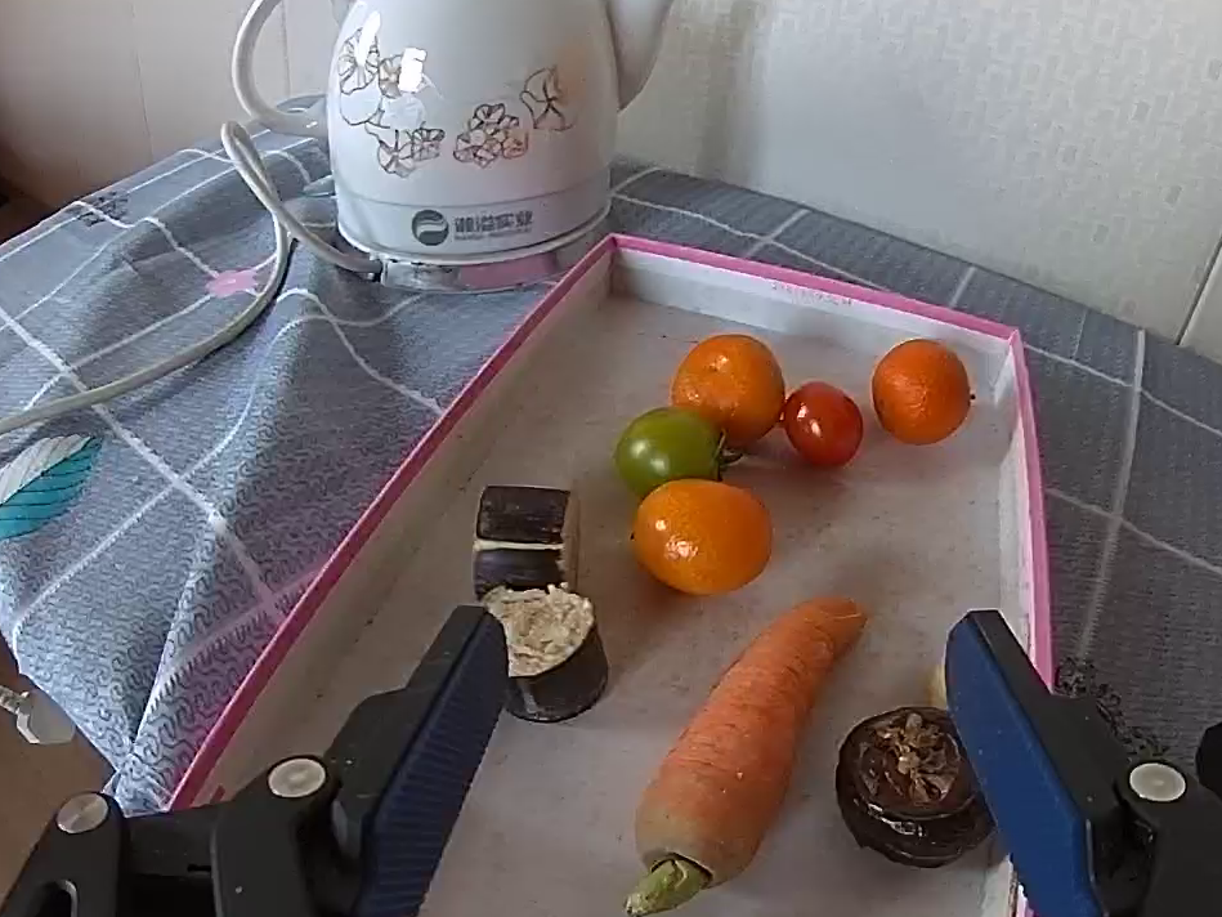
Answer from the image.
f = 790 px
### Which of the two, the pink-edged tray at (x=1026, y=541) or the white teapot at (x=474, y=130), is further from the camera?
The white teapot

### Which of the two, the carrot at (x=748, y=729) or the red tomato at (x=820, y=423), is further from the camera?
The red tomato

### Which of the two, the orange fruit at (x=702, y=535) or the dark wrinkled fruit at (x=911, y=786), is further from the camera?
The orange fruit

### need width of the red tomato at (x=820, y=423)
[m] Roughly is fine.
Around 0.03 meters

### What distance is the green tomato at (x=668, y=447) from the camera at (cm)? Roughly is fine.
Around 24 centimeters

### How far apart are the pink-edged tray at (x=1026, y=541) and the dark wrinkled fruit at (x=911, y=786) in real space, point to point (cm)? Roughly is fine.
Around 10 centimeters

